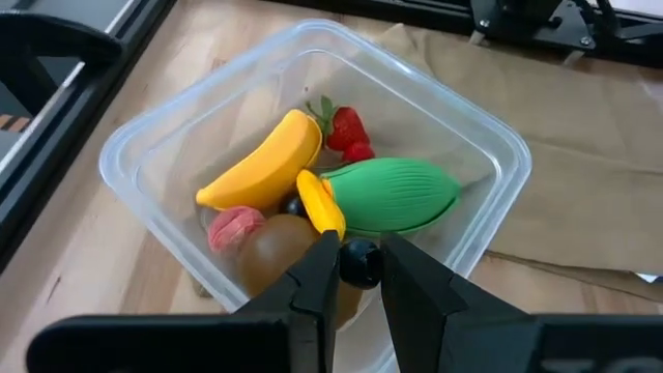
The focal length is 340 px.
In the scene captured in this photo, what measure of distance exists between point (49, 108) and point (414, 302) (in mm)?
286

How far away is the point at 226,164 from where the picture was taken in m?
0.238

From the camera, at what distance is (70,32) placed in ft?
0.781

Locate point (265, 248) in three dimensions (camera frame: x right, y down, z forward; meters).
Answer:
(-0.034, 0.029, 0.166)

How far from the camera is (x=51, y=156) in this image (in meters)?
0.220

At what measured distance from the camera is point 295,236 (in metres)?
0.166

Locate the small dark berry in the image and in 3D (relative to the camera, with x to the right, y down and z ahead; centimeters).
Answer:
(359, 262), at (0.8, 2.2, 10.0)

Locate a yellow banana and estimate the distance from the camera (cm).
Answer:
(264, 166), 19.9 cm

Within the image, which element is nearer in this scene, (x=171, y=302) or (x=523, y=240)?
(x=171, y=302)

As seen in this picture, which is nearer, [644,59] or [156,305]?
[156,305]

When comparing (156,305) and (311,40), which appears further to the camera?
(311,40)

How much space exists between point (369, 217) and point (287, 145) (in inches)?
2.63

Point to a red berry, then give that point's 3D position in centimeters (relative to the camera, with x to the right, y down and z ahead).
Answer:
[347, 130], at (1.0, -4.0, 22.9)

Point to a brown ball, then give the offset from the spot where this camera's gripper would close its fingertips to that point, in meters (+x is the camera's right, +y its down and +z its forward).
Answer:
(275, 249), offset (-0.039, 0.011, 0.057)

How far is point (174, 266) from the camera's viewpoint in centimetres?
20.1

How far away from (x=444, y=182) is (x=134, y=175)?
0.165m

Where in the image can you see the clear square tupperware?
(499, 137)

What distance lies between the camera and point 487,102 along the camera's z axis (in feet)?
0.993

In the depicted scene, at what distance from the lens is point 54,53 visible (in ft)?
0.801

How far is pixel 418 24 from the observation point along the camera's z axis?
1.167ft

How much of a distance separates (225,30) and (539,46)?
1.039ft

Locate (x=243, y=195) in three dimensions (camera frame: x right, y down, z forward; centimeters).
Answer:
(-5.1, 0.3, 19.3)
